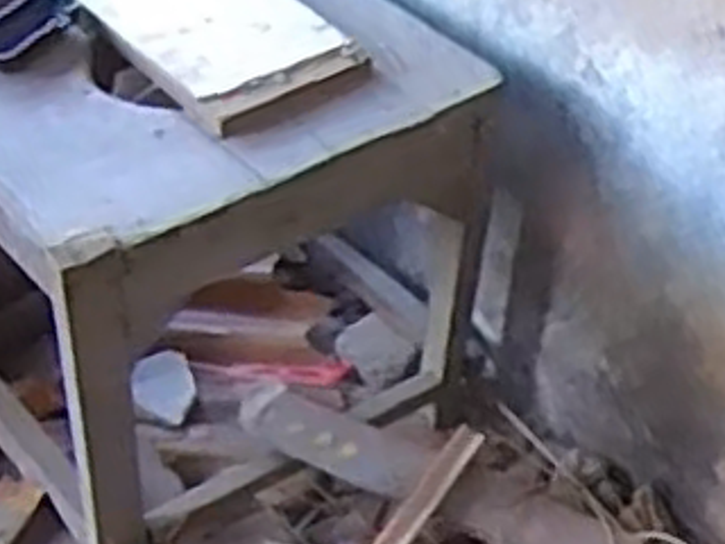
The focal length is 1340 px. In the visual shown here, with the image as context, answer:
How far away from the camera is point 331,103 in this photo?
1.096 m

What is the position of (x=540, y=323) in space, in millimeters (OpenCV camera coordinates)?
(175, 50, 1325)

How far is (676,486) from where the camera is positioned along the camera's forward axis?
1.277 meters

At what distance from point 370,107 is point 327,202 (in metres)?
0.109

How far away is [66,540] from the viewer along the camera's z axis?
1236 mm

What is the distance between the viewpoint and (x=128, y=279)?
99.4cm

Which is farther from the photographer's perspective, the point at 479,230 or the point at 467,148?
the point at 479,230

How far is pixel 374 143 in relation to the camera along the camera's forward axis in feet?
3.425

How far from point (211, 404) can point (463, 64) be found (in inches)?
20.23

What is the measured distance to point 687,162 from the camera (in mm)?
1075

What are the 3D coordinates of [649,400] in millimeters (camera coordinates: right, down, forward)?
(269, 120, 1263)

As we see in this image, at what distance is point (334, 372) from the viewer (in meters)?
1.468

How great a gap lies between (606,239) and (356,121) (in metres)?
0.268

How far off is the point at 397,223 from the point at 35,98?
47.2cm

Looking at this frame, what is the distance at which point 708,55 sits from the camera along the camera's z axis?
1014mm

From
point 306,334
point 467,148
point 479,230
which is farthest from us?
point 306,334

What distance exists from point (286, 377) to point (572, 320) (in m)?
0.339

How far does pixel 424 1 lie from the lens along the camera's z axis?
1218mm

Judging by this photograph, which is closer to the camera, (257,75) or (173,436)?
(257,75)

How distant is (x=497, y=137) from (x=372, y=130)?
126mm

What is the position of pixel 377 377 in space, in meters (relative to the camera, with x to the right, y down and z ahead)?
(0.016, 0.115, 1.453)

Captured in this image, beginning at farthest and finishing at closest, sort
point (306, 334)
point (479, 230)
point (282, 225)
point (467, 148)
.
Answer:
point (306, 334), point (479, 230), point (467, 148), point (282, 225)
